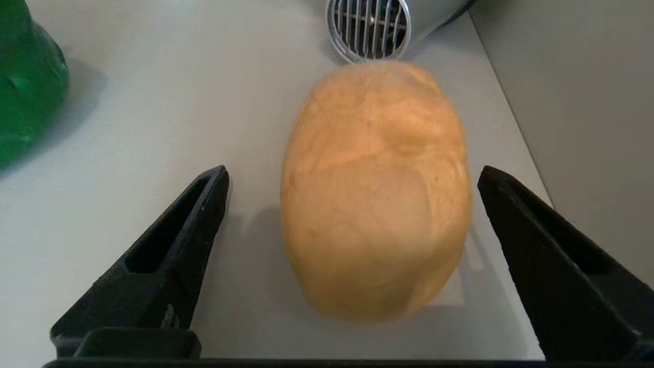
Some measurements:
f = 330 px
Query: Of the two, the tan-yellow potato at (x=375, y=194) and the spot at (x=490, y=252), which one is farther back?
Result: The spot at (x=490, y=252).
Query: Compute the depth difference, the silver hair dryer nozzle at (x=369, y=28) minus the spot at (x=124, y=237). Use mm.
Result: 57 mm.
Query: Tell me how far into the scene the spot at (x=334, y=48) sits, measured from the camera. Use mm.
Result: 202 mm.
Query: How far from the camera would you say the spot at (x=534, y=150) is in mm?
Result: 197 mm.
